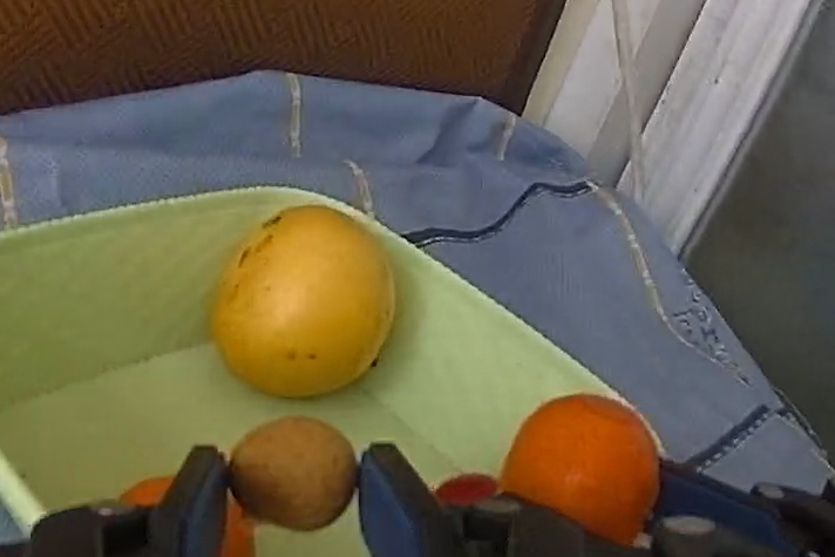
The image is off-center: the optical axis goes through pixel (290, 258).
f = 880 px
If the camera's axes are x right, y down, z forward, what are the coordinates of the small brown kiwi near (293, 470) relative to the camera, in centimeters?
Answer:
[-0.2, 3.4, 14.3]
